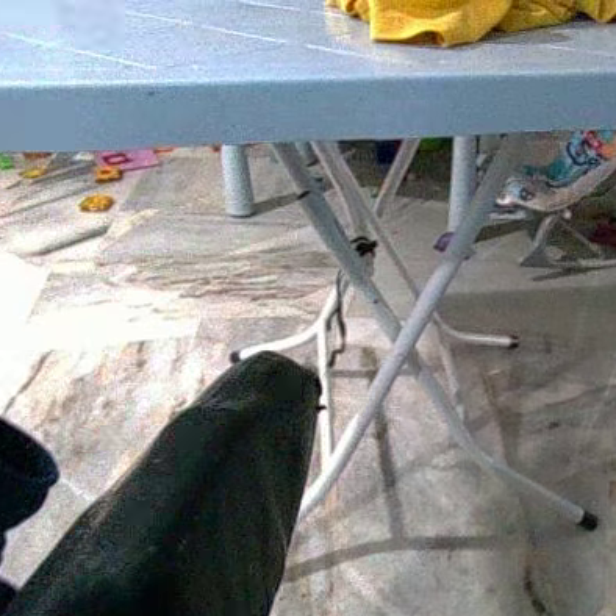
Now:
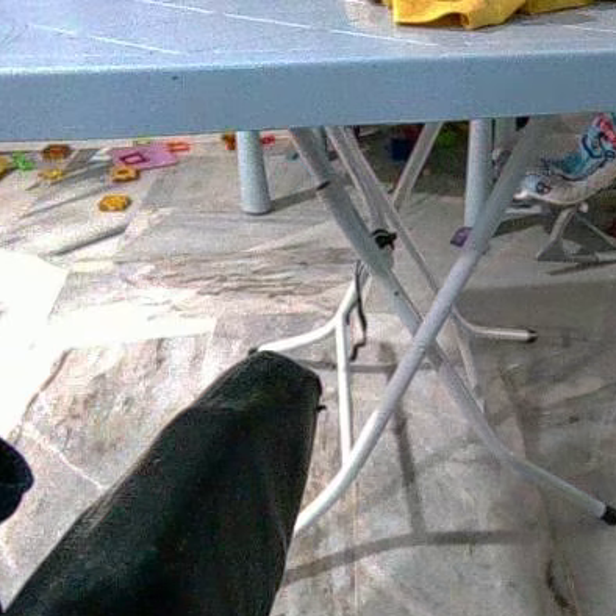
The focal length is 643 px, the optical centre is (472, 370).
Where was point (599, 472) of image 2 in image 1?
[578, 478]
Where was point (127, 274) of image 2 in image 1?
[108, 276]
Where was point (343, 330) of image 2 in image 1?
[324, 335]
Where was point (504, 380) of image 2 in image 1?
[485, 386]
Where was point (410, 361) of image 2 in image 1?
[391, 367]
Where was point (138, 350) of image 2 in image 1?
[119, 353]
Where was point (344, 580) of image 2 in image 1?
[323, 585]
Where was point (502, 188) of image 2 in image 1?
[484, 195]
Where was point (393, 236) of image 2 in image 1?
[373, 244]
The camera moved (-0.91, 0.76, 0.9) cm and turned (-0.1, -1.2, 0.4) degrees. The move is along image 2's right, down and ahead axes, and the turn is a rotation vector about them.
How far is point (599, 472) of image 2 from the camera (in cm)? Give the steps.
In image 1: (578, 478)
Lens distortion: small
Corrected for the turn = (578, 478) rotated by (0.1, 1.2, -0.4) degrees = (593, 476)
Shift in x = 593 - 599 = -6 px, too small to triangulate
Depth by eye ≈ 108.5 cm
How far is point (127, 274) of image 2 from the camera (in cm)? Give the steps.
In image 1: (108, 276)
Lens distortion: small
Corrected for the turn = (108, 276) rotated by (0.1, 1.2, -0.4) degrees = (125, 278)
Shift in y = 278 - 274 = 4 px, too small to triangulate
Depth by eye ≈ 151.4 cm
